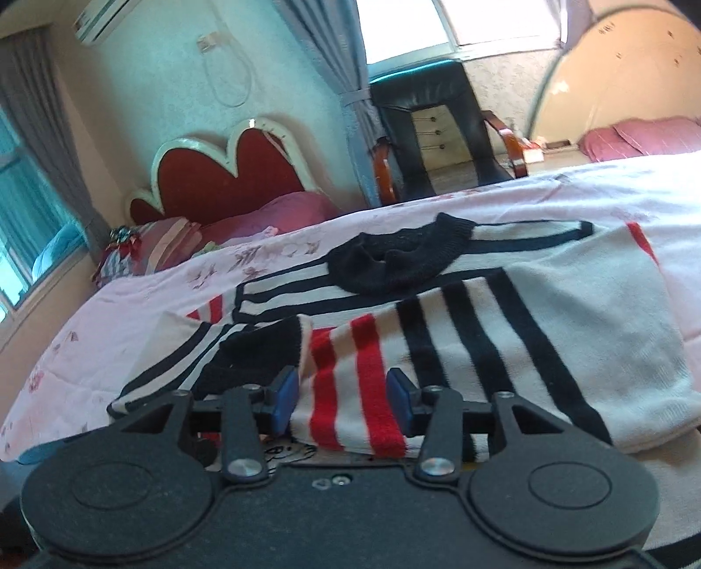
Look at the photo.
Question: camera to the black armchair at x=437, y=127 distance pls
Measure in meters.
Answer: Around 1.246 meters

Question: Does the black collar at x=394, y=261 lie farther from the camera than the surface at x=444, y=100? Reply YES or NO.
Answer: NO

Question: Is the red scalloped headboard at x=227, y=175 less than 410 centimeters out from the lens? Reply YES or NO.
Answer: YES

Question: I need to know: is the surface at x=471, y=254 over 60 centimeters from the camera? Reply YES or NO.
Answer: NO

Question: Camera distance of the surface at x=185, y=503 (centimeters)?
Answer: Around 4.5 centimeters

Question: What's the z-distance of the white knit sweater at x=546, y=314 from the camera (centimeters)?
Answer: Around 19.3 centimeters

